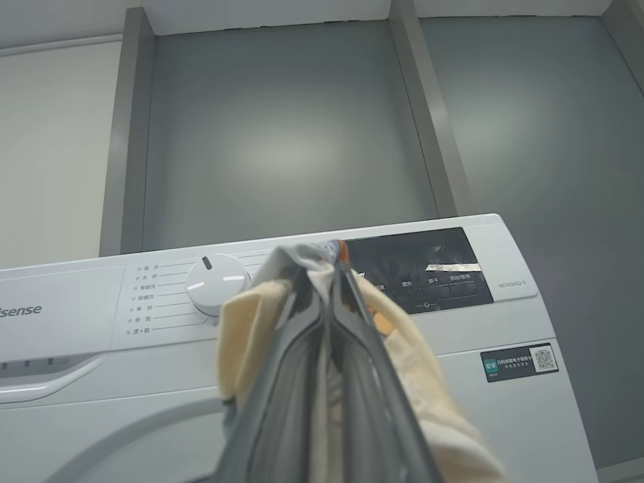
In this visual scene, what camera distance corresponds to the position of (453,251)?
0.315 meters

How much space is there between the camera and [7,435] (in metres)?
0.256

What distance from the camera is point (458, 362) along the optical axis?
0.270m

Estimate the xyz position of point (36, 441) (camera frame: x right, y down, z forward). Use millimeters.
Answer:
(-221, 155, 253)

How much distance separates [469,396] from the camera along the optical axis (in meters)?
0.260

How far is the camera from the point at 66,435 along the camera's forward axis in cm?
25.4

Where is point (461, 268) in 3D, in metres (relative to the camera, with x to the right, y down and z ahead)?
(0.131, 0.026, 0.306)

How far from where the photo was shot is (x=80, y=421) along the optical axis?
257 mm

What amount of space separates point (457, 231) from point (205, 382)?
0.267 m

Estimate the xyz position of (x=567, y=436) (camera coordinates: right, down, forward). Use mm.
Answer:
(192, 154, 245)

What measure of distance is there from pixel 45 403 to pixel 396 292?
0.996ft

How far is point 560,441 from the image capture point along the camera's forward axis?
0.244m

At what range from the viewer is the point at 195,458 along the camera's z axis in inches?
10.32

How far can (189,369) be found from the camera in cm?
27.5
